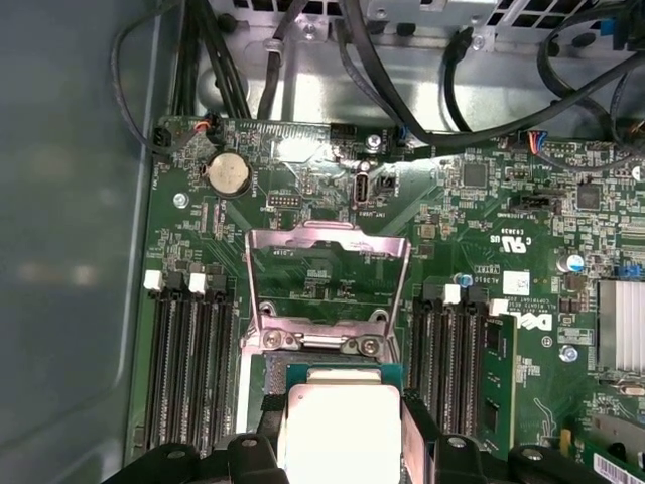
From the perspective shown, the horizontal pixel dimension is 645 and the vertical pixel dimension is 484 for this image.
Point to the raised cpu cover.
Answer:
(329, 239)

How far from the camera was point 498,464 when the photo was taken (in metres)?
0.105

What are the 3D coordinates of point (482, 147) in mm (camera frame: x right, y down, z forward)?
(82, -50, 202)

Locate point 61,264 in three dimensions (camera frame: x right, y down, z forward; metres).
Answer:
(-0.092, 0.007, 0.140)

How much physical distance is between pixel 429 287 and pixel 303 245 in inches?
2.45

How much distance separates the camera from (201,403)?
189 mm

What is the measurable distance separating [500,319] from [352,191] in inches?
3.53

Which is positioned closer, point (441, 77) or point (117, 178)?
point (117, 178)

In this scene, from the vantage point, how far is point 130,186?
18.7 cm

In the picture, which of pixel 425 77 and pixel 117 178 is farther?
pixel 425 77

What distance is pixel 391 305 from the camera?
0.189 meters

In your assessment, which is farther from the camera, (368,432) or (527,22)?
(527,22)

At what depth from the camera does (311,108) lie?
21.8 centimetres

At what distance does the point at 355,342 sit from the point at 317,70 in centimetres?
14.7

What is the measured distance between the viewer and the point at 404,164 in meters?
0.201

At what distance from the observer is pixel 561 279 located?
19.6 centimetres

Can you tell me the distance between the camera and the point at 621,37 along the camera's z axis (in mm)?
159

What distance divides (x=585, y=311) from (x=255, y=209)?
17.0 centimetres
